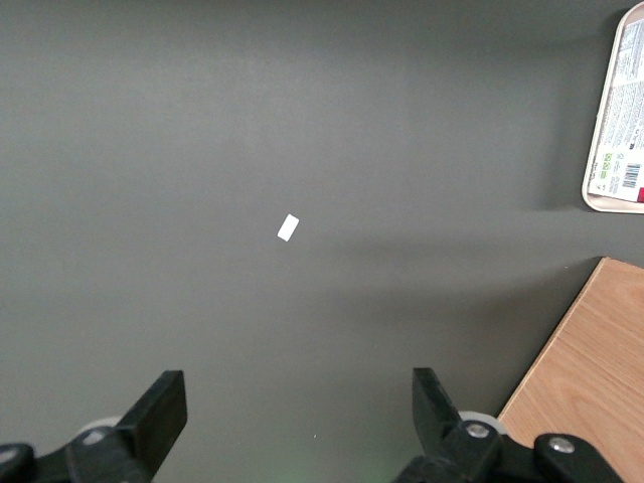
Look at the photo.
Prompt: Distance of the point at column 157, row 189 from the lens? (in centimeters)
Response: 54.6 cm

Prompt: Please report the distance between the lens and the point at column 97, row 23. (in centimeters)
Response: 48.8 cm

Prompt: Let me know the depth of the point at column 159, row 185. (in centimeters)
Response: 54.5 cm

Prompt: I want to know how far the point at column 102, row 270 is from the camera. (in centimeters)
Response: 57.7 cm

